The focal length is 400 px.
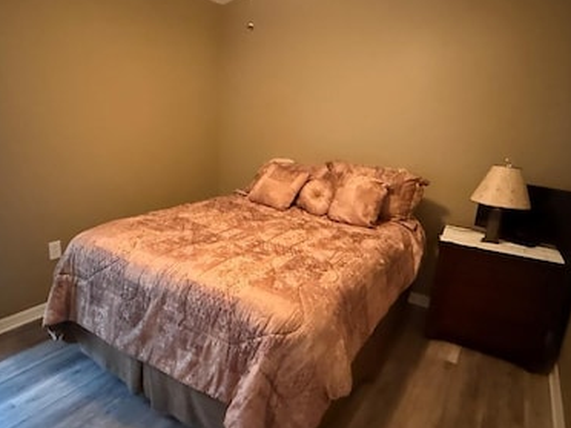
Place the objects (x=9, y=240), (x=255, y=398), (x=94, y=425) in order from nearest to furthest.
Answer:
1. (x=255, y=398)
2. (x=94, y=425)
3. (x=9, y=240)

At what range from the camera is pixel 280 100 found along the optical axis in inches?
136

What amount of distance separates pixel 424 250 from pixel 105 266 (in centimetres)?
212

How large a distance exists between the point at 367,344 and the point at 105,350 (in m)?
1.34

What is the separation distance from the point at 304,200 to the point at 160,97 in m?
1.43

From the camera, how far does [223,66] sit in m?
3.66

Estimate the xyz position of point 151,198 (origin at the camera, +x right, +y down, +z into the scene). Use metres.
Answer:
(-1.12, -0.13, 3.26)

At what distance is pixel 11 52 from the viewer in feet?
7.07

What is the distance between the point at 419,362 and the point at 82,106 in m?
2.65

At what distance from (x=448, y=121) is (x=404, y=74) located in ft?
1.54

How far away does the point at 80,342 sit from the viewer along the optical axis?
211 centimetres

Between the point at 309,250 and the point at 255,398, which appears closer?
the point at 255,398

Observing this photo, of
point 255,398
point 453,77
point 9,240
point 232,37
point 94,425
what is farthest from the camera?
point 232,37

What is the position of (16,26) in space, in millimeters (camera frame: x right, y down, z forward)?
(-1509, -1044, 2154)

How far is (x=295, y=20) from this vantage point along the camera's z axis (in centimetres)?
325

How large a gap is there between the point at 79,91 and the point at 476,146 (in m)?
2.67

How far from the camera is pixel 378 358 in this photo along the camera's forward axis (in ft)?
7.60

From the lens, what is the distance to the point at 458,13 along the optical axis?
271 centimetres

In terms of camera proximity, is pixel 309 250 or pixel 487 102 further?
pixel 487 102

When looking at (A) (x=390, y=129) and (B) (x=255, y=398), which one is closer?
(B) (x=255, y=398)

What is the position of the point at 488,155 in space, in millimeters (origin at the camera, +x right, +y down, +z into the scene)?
(1358, -391, 2769)

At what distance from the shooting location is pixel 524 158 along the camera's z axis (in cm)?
268

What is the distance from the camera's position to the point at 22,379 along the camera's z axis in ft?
6.41
